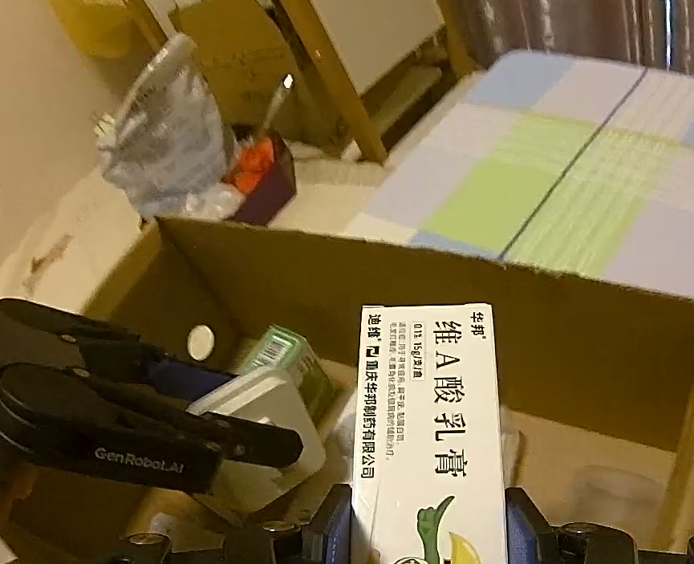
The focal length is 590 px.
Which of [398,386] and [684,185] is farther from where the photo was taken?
[684,185]

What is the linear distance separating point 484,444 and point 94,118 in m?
1.602

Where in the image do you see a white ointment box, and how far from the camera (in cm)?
(435, 468), 12.7 cm

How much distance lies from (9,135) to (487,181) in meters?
1.321

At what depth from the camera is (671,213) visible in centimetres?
38.2

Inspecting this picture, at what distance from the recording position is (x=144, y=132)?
1030 millimetres

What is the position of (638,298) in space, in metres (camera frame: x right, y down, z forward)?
(0.109, 0.004, 0.207)

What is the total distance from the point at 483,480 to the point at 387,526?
0.023 meters

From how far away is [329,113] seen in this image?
1105 millimetres

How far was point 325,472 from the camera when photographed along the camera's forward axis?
1.061ft

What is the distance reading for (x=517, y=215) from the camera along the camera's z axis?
0.433 metres

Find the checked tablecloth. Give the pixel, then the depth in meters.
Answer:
(592, 181), 0.430 meters

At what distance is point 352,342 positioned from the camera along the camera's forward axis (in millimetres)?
361

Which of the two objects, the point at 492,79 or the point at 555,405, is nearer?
the point at 555,405

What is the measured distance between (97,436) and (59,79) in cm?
147.8

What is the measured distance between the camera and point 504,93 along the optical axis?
55.1 cm

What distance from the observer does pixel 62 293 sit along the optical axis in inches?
45.75

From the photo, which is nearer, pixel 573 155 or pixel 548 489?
pixel 548 489

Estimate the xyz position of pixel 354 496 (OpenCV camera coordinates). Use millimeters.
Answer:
(1, 47, 126)
